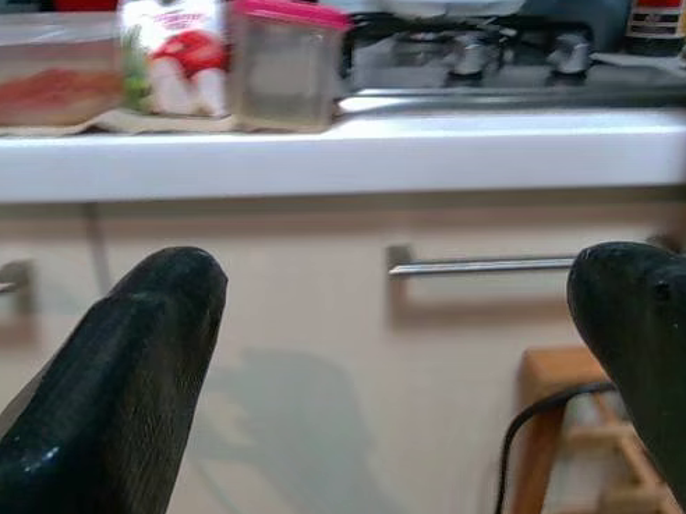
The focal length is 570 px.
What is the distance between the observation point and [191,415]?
3.60 inches

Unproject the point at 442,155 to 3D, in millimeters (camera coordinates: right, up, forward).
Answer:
(59, 61, 332)

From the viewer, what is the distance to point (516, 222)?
359 mm

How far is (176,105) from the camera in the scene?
1.136ft

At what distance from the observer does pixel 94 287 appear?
0.371 m

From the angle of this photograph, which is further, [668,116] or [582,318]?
[668,116]

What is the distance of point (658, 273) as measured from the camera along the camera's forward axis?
80mm

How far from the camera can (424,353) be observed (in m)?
0.404

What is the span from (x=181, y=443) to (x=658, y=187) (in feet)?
1.153

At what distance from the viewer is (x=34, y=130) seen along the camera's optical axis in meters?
0.335

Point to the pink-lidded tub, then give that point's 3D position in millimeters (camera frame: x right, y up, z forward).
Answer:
(280, 60), at (-35, 108, 303)

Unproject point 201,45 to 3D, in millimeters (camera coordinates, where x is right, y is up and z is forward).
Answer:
(-86, 128, 332)

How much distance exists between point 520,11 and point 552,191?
0.422 meters

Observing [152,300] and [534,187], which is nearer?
[152,300]

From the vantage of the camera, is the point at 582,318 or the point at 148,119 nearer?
the point at 582,318

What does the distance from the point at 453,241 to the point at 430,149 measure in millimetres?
66

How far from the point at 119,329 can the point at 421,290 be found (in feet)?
1.047

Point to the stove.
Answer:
(522, 66)

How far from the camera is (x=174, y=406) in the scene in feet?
0.259
